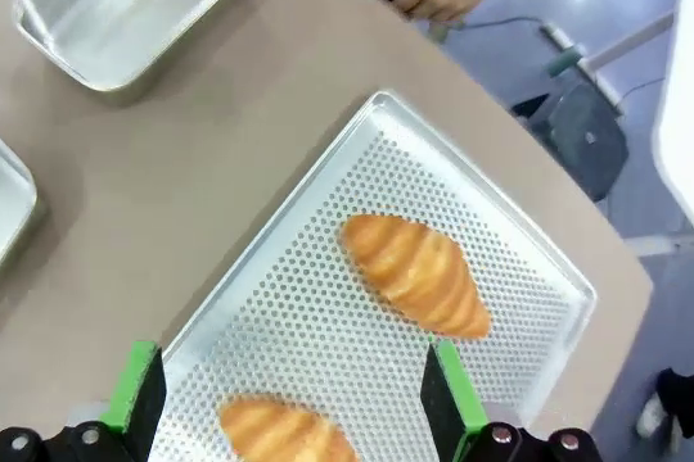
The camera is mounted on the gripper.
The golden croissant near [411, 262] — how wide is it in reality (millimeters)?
67

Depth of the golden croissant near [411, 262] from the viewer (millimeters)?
332

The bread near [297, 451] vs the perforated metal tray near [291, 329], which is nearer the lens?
bread

